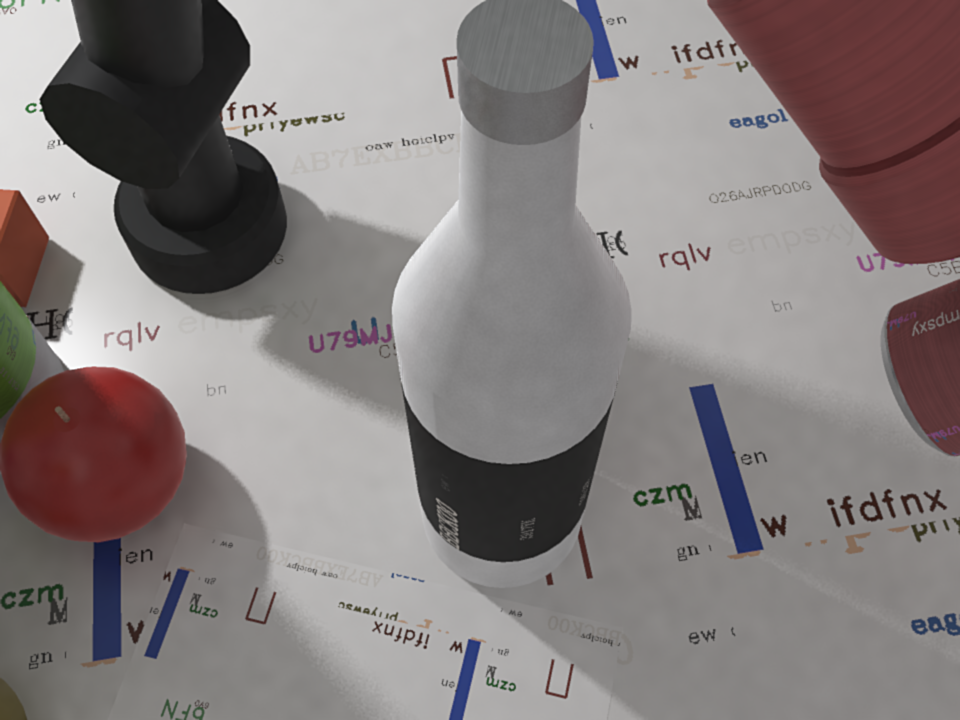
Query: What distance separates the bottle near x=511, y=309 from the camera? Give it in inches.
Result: The bottle near x=511, y=309 sits about 11.2 inches away.
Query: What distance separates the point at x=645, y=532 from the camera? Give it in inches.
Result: The point at x=645, y=532 sits about 19.2 inches away.
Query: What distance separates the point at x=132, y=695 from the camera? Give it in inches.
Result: The point at x=132, y=695 sits about 17.8 inches away.
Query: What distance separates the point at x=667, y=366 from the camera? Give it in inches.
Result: The point at x=667, y=366 sits about 20.8 inches away.
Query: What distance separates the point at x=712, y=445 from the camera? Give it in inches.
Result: The point at x=712, y=445 sits about 20.0 inches away.
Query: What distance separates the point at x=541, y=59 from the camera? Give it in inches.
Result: The point at x=541, y=59 sits about 8.8 inches away.
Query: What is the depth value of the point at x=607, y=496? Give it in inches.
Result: Depth: 19.5 inches.
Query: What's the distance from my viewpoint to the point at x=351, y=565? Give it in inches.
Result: Looks like 18.9 inches.
